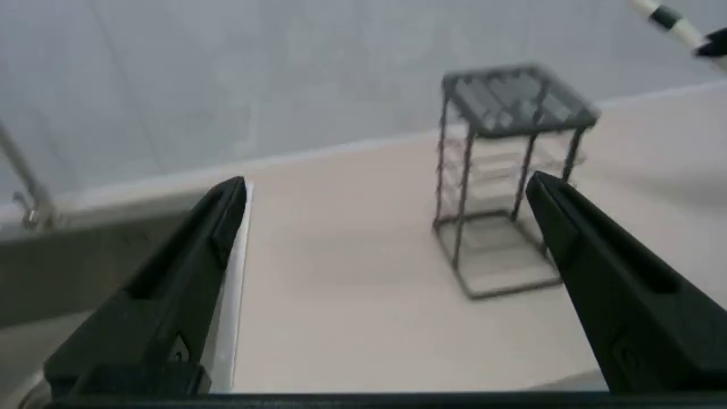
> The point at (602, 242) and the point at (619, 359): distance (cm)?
2.8 cm
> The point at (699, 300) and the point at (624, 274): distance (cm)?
1.3 cm
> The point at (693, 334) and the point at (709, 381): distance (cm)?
0.8 cm
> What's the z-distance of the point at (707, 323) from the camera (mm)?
71 mm
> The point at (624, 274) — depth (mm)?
83 mm
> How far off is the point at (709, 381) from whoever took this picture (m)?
0.064 m
